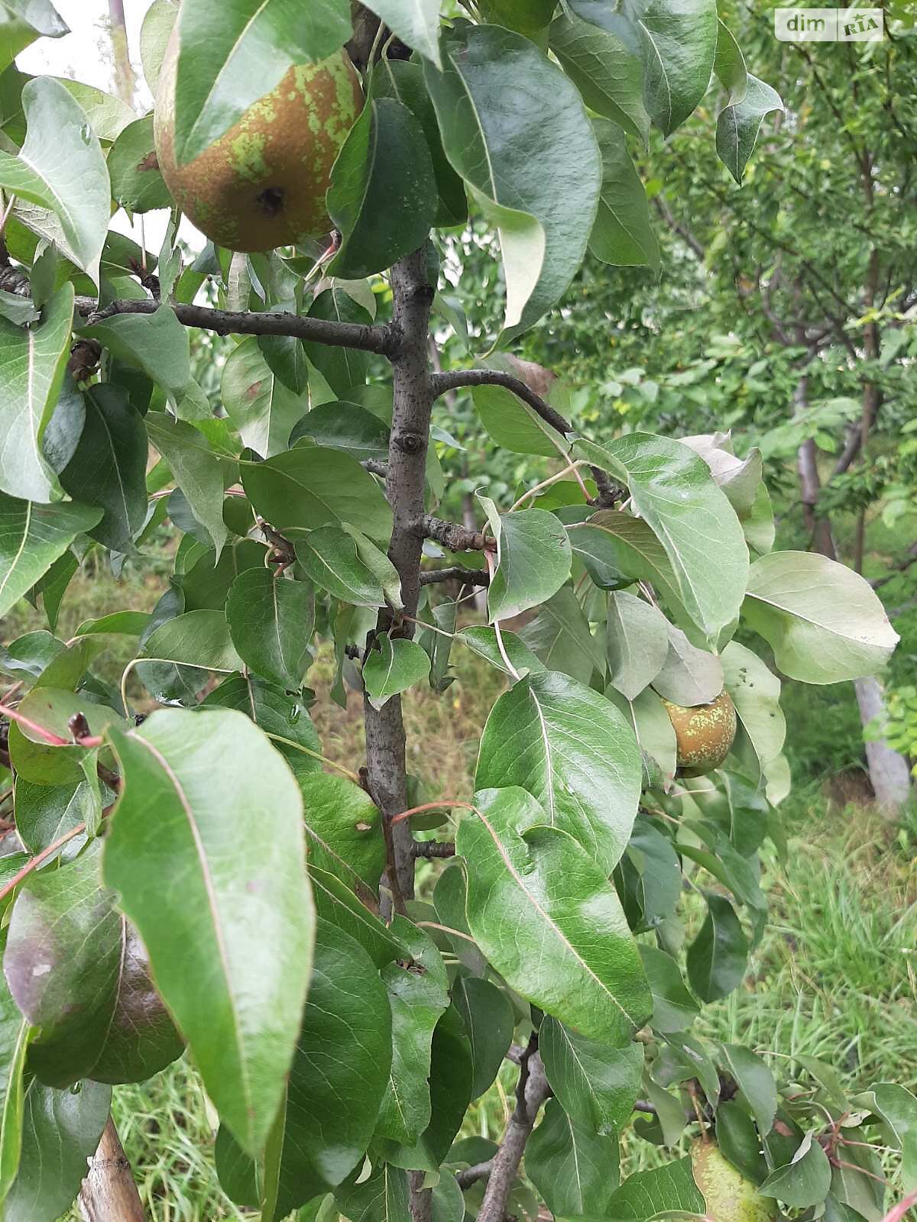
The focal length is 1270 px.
Tell me the distance from the viewpoint to the green leaf located at (218, 900). Roughly is fine. Use a full sentence. The distance from the camera to the green leaf located at (218, 900) is 28 centimeters.
Quick one: depth of the thick woody branch located at (263, 325)? Roughly is fine. Use a full sentence. Along the camera's viewing axis, the thick woody branch located at (263, 325) is 46 centimeters out.
Compare the depth of the point at (215, 180) and the point at (519, 272). Which is farther? Use a full sentence. Between the point at (215, 180) and the point at (519, 272), the object deeper in the scene is the point at (215, 180).
Estimate depth: the pear with brown spot located at (264, 156). Roughly is fine. Use a full sentence. By my estimate, the pear with brown spot located at (264, 156) is 40 centimeters from the camera.
